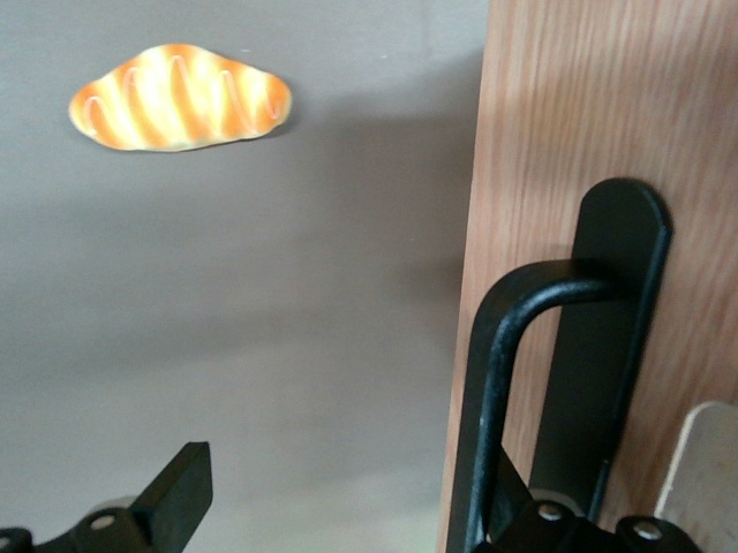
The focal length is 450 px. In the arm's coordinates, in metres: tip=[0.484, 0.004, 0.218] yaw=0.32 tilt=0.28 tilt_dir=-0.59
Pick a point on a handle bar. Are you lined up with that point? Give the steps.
Handle bar: at (496, 393)
Where the gripper would land: (309, 250)
Gap right in the image ≈ 0.038 m
Gap up in the image ≈ 0.040 m (measured in the arm's xy plane; from this camera angle, the point appears below the landing spot)
Image right, in the arm's axes = (cos(yaw), sin(yaw)) = (cos(0.32), sin(0.32)) = (0.949, 0.315)
Image up, in the arm's axes = (-sin(yaw), cos(yaw)) = (-0.315, 0.949)
Move = gap right × image right + gap up × image up = 0.038 × (0.949, 0.315) + 0.040 × (-0.315, 0.949) = (0.023, 0.050) m
Goal = tip + move = (0.484, 0.004) + (0.023, 0.050) = (0.507, 0.054) m
Distance to move = √(0.023² + 0.050²) = 0.055 m
Lined up (within 0.02 m)? 0.055 ≥ 0.02, so no
